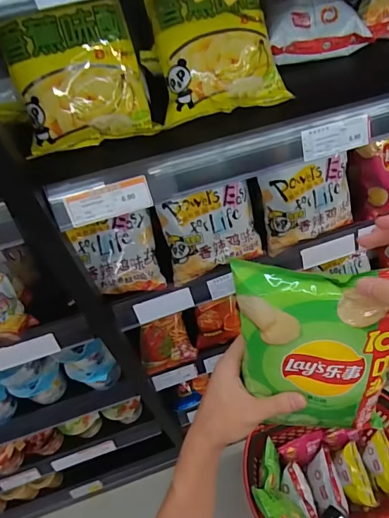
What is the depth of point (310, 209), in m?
0.632
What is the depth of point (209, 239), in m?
0.623
